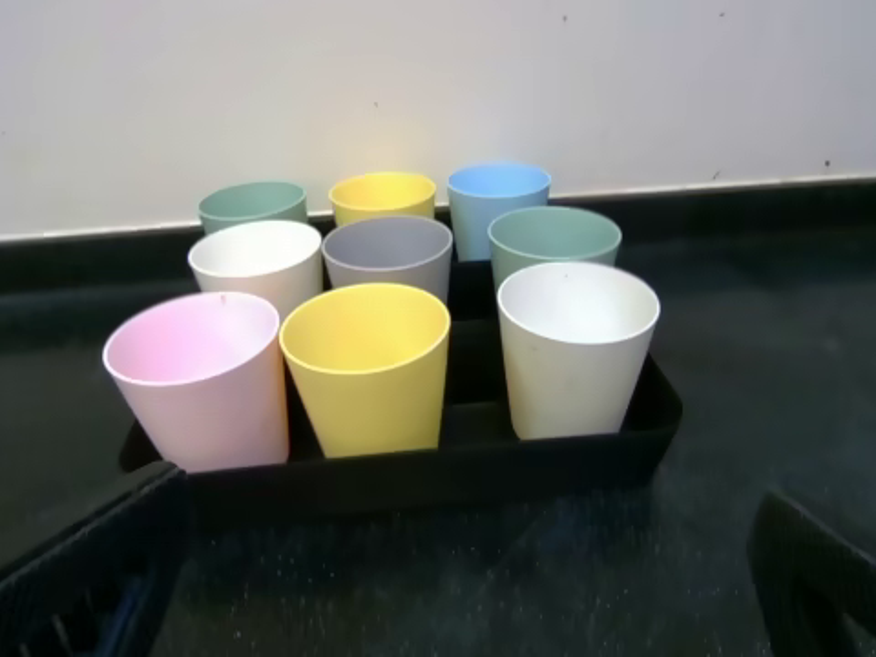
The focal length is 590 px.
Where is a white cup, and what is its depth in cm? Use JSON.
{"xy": [575, 347], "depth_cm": 24.2}
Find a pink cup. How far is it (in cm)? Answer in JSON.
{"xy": [201, 382], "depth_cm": 23.0}
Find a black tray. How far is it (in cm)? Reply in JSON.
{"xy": [417, 479], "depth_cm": 26.8}
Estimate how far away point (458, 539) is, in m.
0.267
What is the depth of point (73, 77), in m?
0.408
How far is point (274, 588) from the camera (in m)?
0.249
